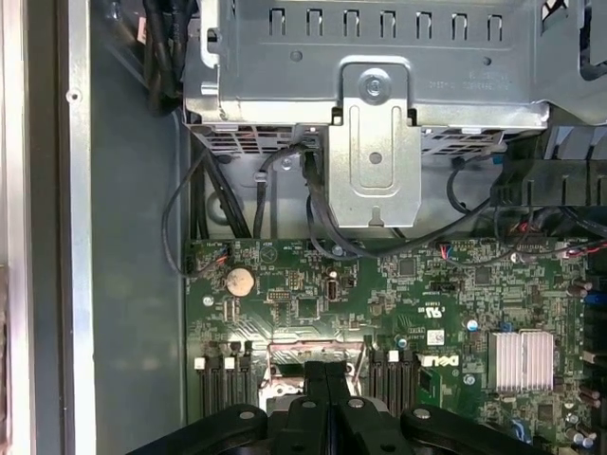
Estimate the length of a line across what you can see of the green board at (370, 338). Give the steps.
Physical size ≈ 30.0 cm
Endpoints: (186, 327), (580, 352)
Apparent size = √((580 - 186)² + (352 - 327)²) = 395 px
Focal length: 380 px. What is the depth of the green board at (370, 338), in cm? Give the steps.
Depth = focal length · physical size / apparent size = 380 · 30.0 / 395 = 28.9 cm
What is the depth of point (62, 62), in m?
0.12
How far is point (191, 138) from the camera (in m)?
0.26
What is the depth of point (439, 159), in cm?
29.1
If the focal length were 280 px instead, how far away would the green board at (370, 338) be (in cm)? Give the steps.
Depth = focal length · physical size / apparent size = 280 · 30.0 / 395 = 21.3 cm
